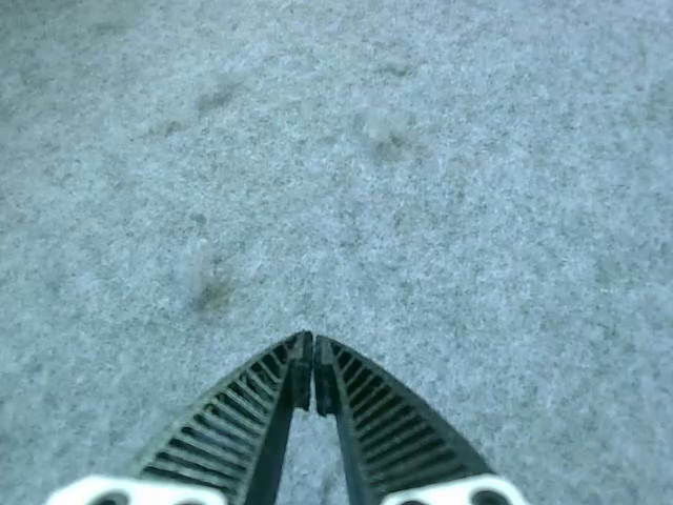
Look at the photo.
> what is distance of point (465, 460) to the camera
3 in
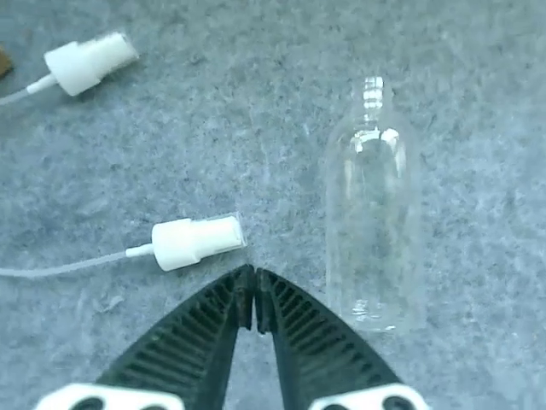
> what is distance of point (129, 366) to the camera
3 in
